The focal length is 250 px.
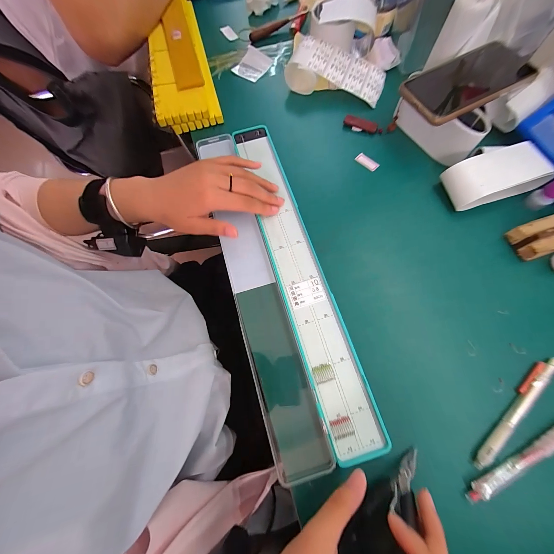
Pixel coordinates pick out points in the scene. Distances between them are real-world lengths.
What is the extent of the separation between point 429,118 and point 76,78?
0.829 meters

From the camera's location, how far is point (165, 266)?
0.440 meters

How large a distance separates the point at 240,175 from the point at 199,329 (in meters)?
0.205

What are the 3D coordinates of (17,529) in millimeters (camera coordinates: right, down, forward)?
(-145, 142, 137)

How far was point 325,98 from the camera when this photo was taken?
416 millimetres

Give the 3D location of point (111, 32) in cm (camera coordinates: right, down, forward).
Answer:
(-28.2, -41.8, 41.9)

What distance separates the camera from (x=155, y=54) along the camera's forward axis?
0.440 m

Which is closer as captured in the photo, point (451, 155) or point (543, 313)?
point (543, 313)

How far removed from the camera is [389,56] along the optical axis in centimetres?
41.6

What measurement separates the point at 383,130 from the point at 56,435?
512 mm

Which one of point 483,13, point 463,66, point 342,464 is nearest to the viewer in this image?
point 342,464

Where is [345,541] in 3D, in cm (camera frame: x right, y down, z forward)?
(5.7, 22.2, 20.6)

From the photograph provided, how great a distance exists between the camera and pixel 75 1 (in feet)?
1.251

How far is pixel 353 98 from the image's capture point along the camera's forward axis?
39.7 centimetres

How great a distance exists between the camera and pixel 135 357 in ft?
0.867

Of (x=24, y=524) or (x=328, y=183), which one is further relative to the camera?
(x=328, y=183)

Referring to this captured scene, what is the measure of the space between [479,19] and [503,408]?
47.8cm

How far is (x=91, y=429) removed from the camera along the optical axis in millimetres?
186

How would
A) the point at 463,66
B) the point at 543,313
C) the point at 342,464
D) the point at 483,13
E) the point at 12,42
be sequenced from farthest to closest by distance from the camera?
the point at 12,42 → the point at 463,66 → the point at 483,13 → the point at 543,313 → the point at 342,464

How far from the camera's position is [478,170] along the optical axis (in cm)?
30.5

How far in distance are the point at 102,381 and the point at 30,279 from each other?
102 mm

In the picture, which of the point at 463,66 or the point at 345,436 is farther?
the point at 463,66
